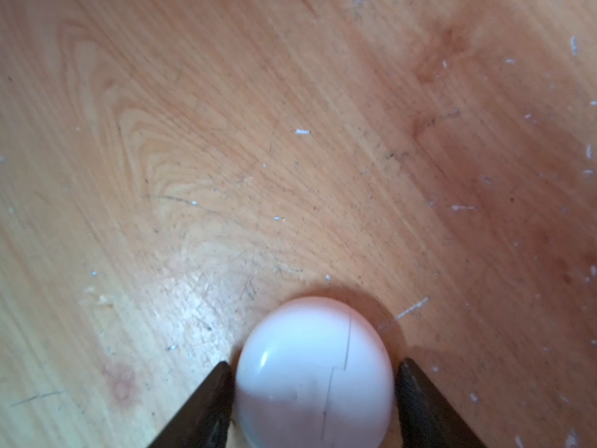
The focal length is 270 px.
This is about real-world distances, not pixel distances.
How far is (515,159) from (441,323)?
65mm

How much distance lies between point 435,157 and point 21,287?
165 mm

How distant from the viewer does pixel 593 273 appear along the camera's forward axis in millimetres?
94

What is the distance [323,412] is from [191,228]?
2.92 inches

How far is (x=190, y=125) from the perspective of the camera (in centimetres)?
11.0

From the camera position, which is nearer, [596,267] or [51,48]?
[596,267]

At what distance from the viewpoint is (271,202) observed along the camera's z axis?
0.105 meters

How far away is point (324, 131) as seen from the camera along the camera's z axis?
0.346 feet

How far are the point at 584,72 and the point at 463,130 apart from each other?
0.174 feet

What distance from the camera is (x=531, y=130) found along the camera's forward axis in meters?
0.099

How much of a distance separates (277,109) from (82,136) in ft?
0.255

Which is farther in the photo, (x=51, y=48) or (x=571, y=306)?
(x=51, y=48)

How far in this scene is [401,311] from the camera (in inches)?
3.89

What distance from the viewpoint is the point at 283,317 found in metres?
0.084

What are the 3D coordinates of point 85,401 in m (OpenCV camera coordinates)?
(-0.077, 0.061, 0.106)

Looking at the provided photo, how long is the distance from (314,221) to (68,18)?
0.128 metres

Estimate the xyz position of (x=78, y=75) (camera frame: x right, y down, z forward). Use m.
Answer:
(-0.088, -0.056, 0.115)

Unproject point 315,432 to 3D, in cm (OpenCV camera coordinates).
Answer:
(0.5, 5.6, 7.9)

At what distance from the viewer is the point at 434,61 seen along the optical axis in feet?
0.340

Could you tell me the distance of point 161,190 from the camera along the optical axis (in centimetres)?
10.9
